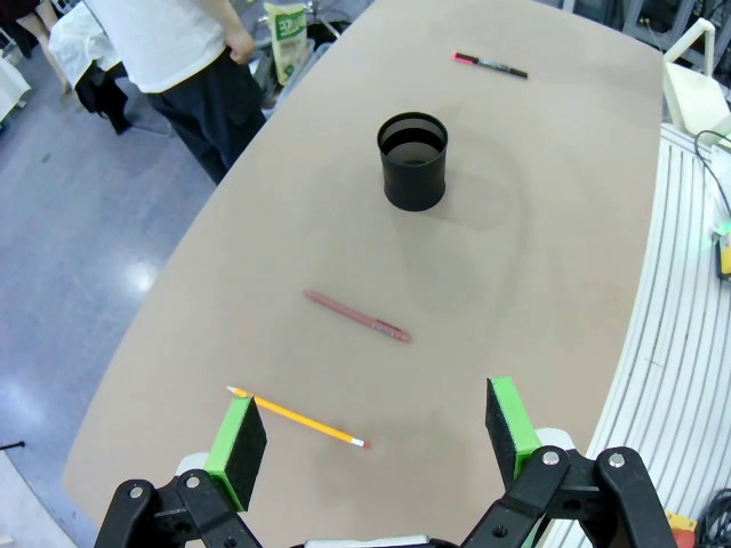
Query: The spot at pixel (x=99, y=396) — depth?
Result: About 19.6 inches.
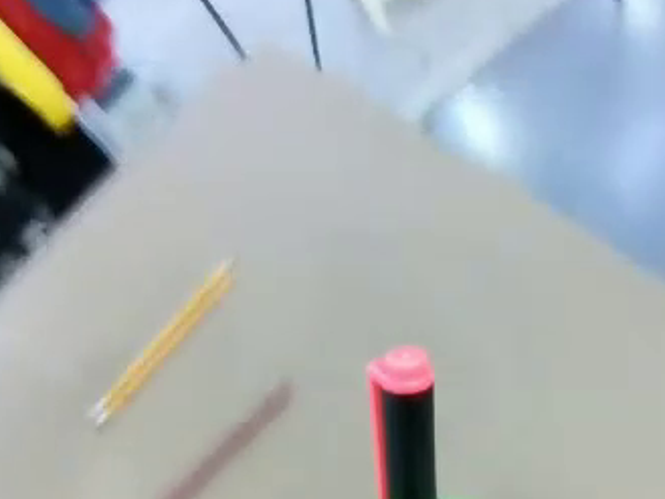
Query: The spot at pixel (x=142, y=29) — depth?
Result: About 154.3 inches.
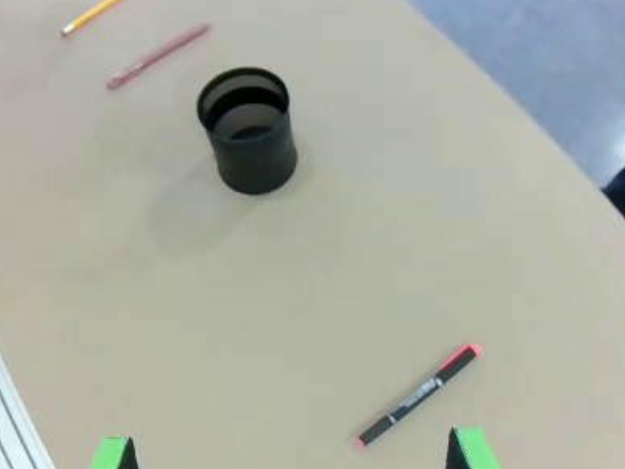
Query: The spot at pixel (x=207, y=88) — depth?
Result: About 20.2 inches.
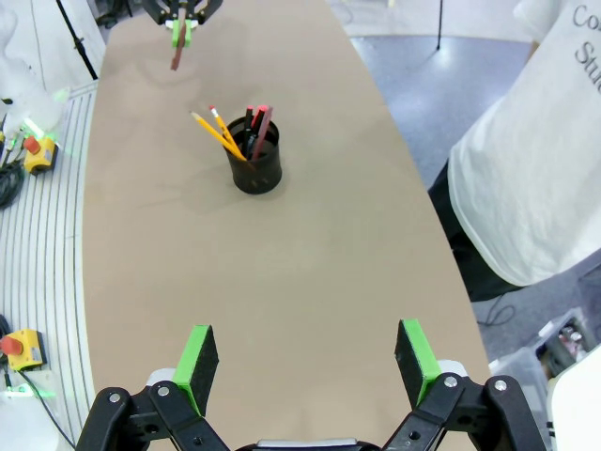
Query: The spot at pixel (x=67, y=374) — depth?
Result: About 21.4 inches.
